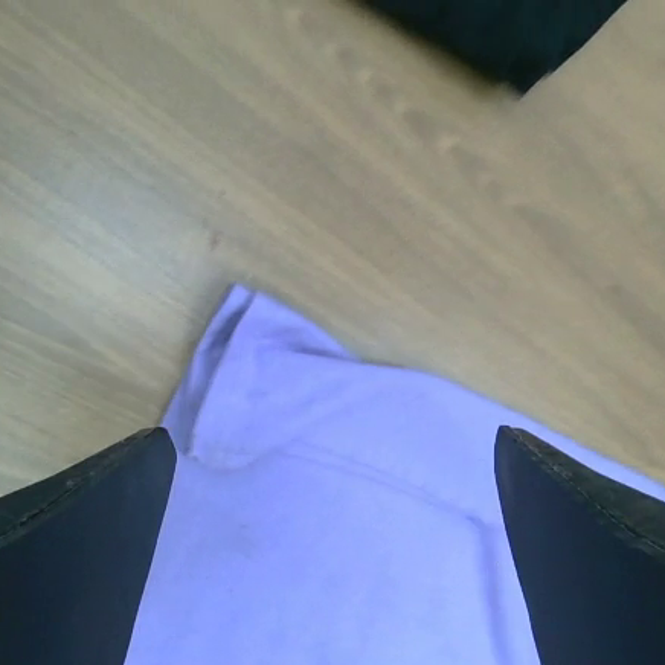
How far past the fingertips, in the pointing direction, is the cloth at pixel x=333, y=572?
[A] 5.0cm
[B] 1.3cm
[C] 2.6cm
[A] 5.0cm
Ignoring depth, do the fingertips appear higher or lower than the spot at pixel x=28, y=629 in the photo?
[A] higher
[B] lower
[A] higher
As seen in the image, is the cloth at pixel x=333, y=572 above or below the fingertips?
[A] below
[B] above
[A] below
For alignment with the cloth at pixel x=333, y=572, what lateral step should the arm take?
0.8cm to the left
